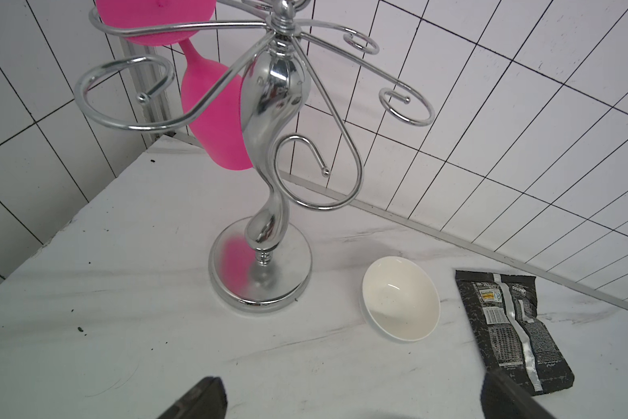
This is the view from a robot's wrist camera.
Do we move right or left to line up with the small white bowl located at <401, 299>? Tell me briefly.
From what I can see, right.

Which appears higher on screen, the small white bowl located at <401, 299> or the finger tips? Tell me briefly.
The small white bowl located at <401, 299> is higher in the camera image.

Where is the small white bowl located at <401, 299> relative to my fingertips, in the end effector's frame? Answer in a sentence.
Move 0.087 m to the right, 0.191 m down and 0.273 m forward.

